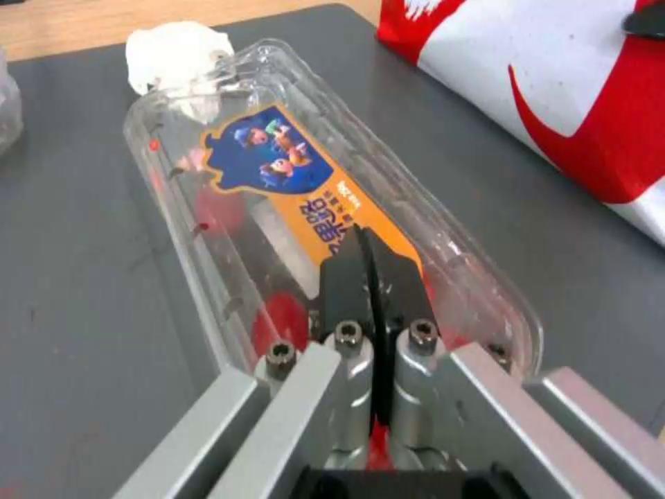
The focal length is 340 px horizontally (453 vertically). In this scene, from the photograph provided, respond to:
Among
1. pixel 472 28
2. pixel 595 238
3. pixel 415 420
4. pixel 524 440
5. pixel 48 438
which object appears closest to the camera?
pixel 524 440

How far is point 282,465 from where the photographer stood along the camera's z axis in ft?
0.199

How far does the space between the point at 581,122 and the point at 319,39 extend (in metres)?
0.238

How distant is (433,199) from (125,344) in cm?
18.0

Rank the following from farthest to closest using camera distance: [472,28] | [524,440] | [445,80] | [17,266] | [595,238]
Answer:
[445,80], [472,28], [595,238], [17,266], [524,440]

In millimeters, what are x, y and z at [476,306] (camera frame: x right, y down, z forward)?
(78, 22, 179)

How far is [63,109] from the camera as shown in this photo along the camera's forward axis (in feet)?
0.800

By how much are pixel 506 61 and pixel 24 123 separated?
334 millimetres

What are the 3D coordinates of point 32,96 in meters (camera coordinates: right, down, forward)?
(-0.223, -0.087, 0.251)

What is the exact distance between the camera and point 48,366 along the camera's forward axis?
14.0 cm

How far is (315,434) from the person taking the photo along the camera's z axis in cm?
7.3

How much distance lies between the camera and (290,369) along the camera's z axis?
0.094m

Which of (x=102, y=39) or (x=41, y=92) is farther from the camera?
(x=102, y=39)

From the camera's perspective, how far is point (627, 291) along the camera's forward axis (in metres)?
0.182

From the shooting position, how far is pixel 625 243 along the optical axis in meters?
0.203

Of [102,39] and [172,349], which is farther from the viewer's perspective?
[102,39]

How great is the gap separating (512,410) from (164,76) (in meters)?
0.249

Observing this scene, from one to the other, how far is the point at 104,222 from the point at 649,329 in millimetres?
291

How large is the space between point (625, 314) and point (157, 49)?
303mm

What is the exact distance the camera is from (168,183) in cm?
20.7

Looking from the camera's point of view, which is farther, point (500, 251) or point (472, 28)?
point (472, 28)

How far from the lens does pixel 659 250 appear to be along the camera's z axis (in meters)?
0.201

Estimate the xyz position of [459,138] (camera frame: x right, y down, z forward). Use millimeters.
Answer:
(99, -65, 258)
